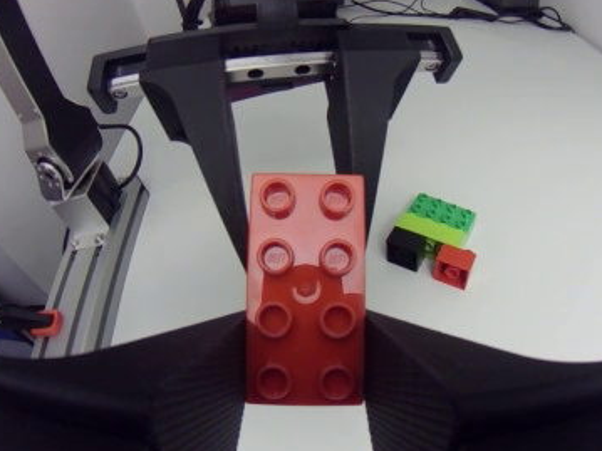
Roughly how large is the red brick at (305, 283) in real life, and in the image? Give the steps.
Actual size ≈ 6.1 cm
Endpoints: (305, 175), (305, 404)
Size in the image = 404 − 175 = 229 px
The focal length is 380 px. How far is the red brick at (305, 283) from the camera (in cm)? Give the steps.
Depth = focal length × actual size ÷ size in the image = 380 × 6.1 ÷ 229 = 10.1 cm
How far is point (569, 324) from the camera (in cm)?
26.7
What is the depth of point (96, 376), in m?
0.04
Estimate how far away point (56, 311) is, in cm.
31.8
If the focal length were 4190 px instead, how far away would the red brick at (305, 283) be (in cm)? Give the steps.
Depth = focal length × actual size ÷ size in the image = 4190 × 6.1 ÷ 229 = 111.6 cm
